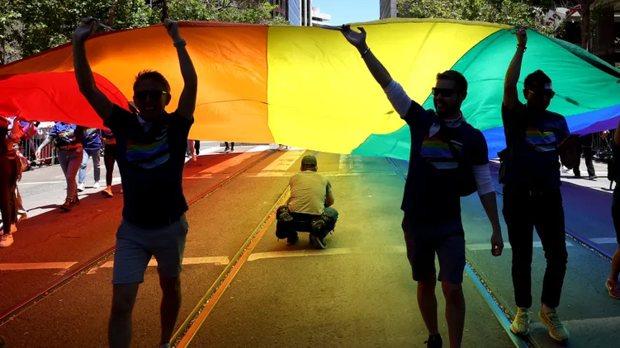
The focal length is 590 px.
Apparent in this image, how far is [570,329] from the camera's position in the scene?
467cm

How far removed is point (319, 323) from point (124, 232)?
6.55ft

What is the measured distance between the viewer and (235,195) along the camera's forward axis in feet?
41.0

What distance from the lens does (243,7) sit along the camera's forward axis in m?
49.9

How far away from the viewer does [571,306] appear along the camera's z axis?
5220 mm

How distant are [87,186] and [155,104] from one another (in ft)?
38.6

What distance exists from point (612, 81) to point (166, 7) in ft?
12.3

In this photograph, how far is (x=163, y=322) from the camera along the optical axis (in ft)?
12.8

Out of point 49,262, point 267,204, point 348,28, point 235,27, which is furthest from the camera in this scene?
point 267,204

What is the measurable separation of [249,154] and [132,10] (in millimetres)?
7353

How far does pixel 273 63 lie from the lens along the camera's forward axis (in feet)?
15.7

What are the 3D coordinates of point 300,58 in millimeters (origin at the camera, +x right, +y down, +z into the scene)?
(-73, -923, 4698)

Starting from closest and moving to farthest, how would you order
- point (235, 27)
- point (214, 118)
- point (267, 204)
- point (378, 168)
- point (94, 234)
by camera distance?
1. point (235, 27)
2. point (214, 118)
3. point (94, 234)
4. point (267, 204)
5. point (378, 168)

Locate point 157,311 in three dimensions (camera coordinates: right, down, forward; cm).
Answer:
(-134, 120, 528)

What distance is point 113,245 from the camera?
786 cm

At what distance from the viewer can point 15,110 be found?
16.8 feet

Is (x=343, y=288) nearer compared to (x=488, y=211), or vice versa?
(x=488, y=211)

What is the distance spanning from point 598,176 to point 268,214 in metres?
9.38

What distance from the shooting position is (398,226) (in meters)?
8.79

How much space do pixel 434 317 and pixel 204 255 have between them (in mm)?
3930

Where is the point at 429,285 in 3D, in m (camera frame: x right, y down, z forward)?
(0.77, 0.72, 3.87)

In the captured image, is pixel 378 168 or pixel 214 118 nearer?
pixel 214 118

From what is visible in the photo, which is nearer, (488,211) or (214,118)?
(488,211)
